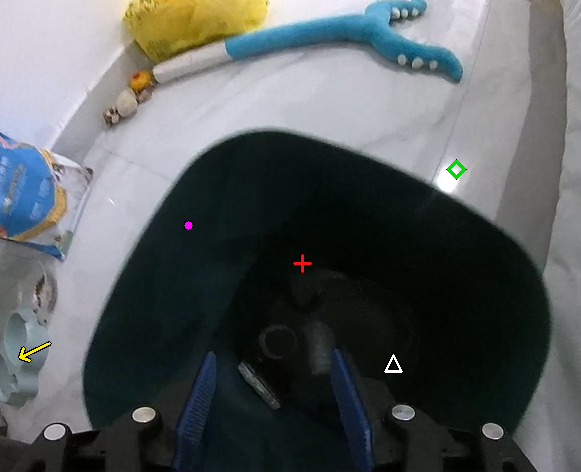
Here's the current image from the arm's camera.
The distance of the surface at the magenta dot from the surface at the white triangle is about 0.290 m.
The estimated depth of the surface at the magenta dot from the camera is 0.189 m.
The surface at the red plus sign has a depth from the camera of 0.377 m.
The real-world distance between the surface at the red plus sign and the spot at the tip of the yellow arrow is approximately 0.667 m.
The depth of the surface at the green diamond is 0.429 m.
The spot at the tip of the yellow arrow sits 0.468 m from the camera.
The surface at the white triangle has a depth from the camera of 0.343 m.
